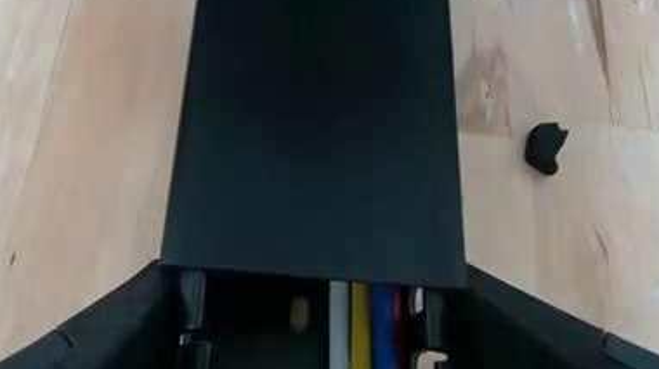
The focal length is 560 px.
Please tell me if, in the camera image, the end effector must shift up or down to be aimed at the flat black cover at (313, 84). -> up
